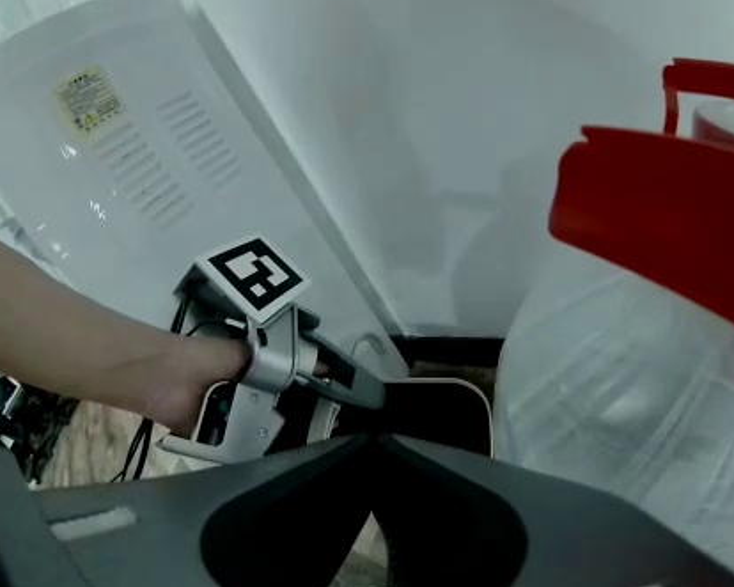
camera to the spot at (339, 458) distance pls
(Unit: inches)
It's about 3.5in away.
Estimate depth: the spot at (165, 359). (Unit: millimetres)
Close to 144mm.
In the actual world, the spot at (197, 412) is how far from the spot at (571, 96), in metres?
That's roughly 0.392m.
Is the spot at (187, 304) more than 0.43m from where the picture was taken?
no
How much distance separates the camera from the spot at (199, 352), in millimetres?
158mm from the camera.
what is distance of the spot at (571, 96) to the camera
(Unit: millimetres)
The depth is 177mm.
